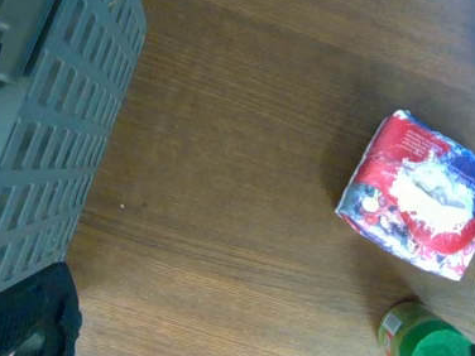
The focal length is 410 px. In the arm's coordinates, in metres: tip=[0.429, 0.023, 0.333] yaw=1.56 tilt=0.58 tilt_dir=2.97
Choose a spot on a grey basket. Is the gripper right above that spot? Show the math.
Grey basket: at (10, 25)
Going straight down, the gripper lands at: (247, 208)
Gap right in the picture: about -0.105 m
Gap up in the picture: about 0.087 m
Picture right, in the arm's axes = (cos(yaw), sin(yaw)) = (cos(1.56), sin(1.56)) = (0.011, 1.000)
Picture up, in the arm's axes = (-sin(yaw), cos(yaw)) = (-1.000, 0.011)
Move = gap right * picture right + gap up * picture up = -0.105 * (0.011, 1.000) + 0.087 * (-1.000, 0.011) = (-0.088, -0.104) m
Target = tip + move = (0.429, 0.023) + (-0.088, -0.104) = (0.341, -0.081) m
Distance to move = sqrt((-0.088)^2 + (-0.104)^2) = 0.136 m
Lined up (within 0.02 m)? 0.136 >= 0.02, so no
